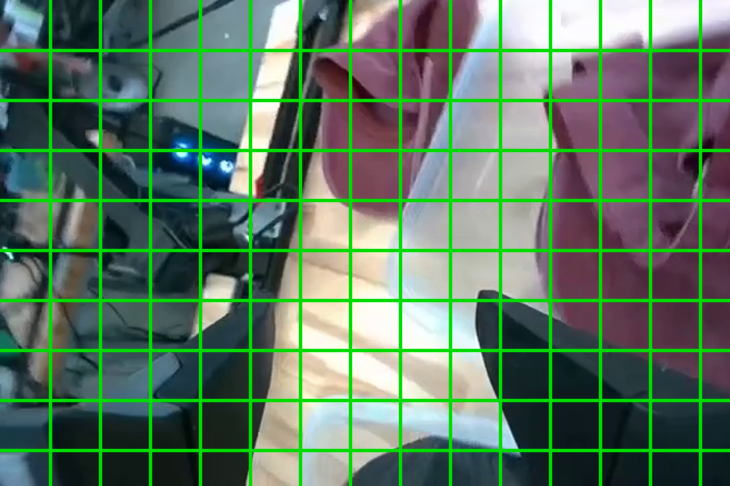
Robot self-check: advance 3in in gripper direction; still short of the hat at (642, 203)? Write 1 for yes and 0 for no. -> 1
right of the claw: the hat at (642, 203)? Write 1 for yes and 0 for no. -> 1
